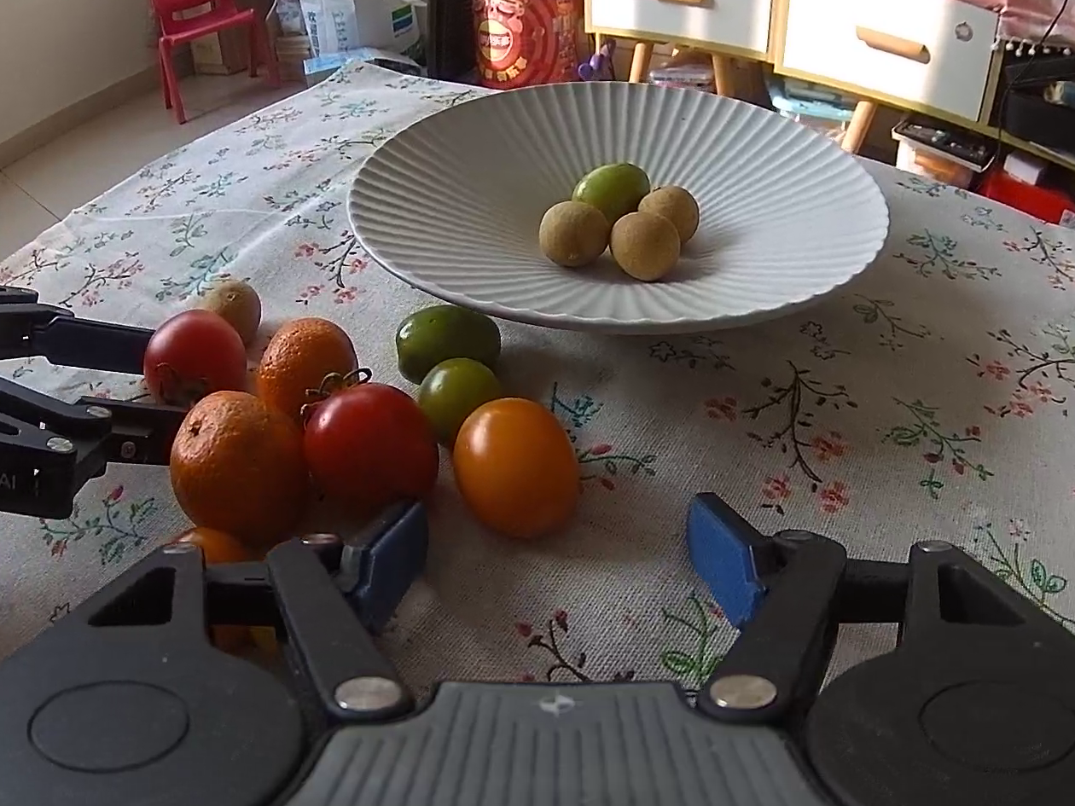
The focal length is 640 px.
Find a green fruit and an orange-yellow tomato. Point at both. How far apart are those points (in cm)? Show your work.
Green fruit: at (611, 191), depth ~ 24.8 cm
Orange-yellow tomato: at (517, 468), depth ~ 14.9 cm
Offset across the image ~ 9.8 cm
Depth offset = 24.8 - 14.9 = 9.9 cm
Total distance = sqrt(offset across the image**2 + depth offset**2) = sqrt(9.8**2 + 9.9**2) = 13.9 cm
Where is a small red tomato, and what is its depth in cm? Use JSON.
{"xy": [372, 443], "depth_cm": 15.2}
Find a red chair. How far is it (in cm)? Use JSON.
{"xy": [201, 12], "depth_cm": 158.6}
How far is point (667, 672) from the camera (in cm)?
12.7
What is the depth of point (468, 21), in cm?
128.9
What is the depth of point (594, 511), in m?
0.162
